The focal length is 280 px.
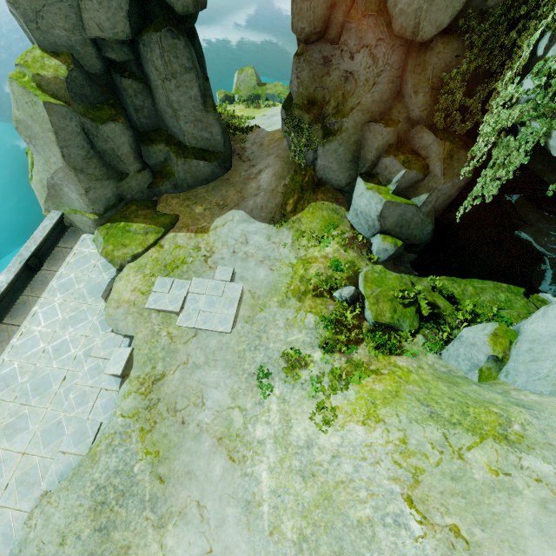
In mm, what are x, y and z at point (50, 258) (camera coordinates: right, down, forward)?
(-11932, -1027, 14602)

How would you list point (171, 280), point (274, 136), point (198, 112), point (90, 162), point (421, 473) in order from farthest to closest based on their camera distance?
point (274, 136) → point (198, 112) → point (90, 162) → point (171, 280) → point (421, 473)

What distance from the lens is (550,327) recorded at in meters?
6.81

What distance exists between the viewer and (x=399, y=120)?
1053cm

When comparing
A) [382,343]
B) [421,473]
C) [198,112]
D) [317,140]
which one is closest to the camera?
[421,473]

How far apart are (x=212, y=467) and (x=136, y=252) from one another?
10051 mm

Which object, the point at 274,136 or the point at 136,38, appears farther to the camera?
the point at 274,136

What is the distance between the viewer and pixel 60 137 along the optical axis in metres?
12.3

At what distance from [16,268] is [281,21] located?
96308mm

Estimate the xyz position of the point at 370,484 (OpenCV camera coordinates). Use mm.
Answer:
(2217, 4943, 6660)

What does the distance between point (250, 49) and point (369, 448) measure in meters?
93.7

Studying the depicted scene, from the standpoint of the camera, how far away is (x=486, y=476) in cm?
535

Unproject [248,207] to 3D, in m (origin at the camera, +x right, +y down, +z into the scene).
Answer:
(-1.57, -3.83, 15.03)

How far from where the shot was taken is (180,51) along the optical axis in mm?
12727

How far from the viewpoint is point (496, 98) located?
29.1ft

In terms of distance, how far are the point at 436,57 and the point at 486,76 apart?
2.00 metres

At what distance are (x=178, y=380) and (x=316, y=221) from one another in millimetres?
9216

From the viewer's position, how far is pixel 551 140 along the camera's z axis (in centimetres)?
653

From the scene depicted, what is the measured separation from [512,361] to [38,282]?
63.6 ft

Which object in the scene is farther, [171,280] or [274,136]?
[274,136]

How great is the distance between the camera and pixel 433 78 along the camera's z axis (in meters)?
9.45

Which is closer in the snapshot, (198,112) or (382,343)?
(382,343)

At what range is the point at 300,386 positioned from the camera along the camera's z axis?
10062 mm
